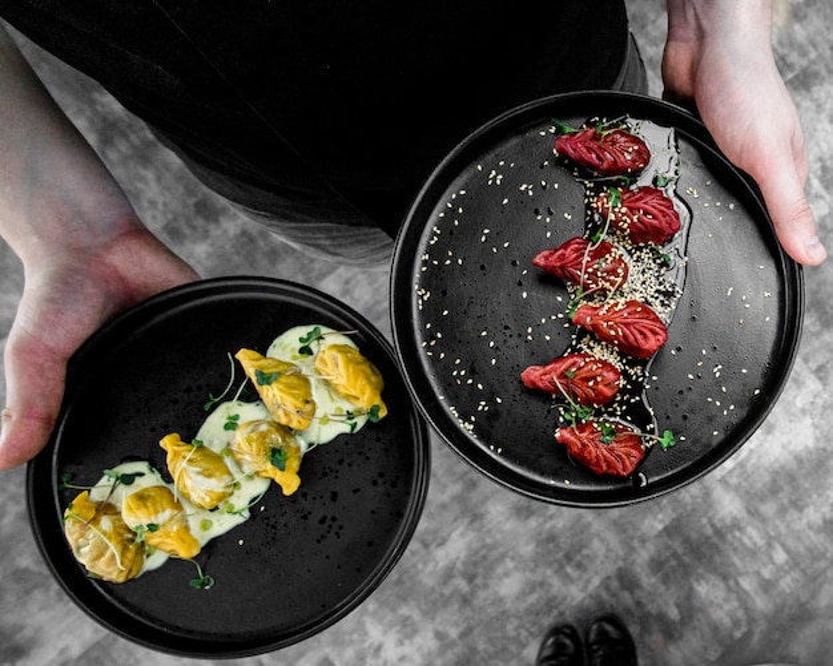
Q: Work out how far the microgreen sprout at column 316, row 339 is from the camera's viewpoint. Answer in a sentence.
A: I'd say 76.4 cm.
Q: What length does the dumpling at column 103, row 540 have? Answer in a sentence.
A: It's 6.6 cm long.
Q: I'd like to know the width of the microgreen sprout at column 316, row 339. Tell me briefly.
A: Somewhere near 1.8 cm.
Q: need width of the black ceramic plate at column 523, row 309
Answer in a sentence.
A: It measures about 25.0 cm.
Q: For my lab report, what is the width of the dumpling at column 103, row 540? Answer in a sentence.
A: It's about 4.0 cm across.
Q: What distance separates the dumpling at column 103, row 540 from the camera? Answer in a sentence.
A: Its depth is about 73.1 cm.
